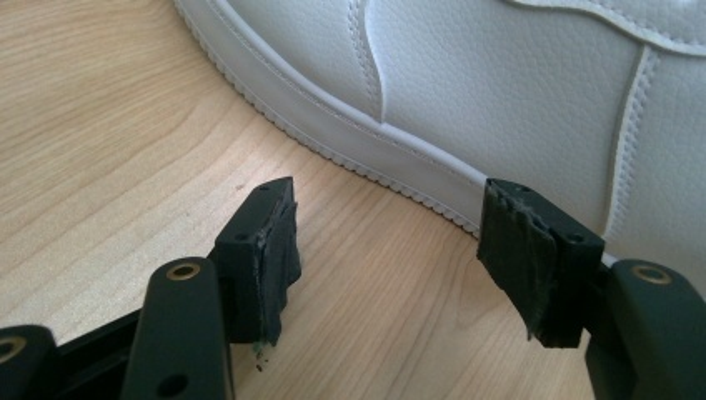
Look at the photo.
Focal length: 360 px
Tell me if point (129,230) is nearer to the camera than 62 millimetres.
No
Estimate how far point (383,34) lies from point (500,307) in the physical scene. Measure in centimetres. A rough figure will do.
11 centimetres
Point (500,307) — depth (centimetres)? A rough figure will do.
14 centimetres
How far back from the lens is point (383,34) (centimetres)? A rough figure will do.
11 centimetres
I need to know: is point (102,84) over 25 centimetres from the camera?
No
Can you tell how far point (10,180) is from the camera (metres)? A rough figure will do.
0.11 metres
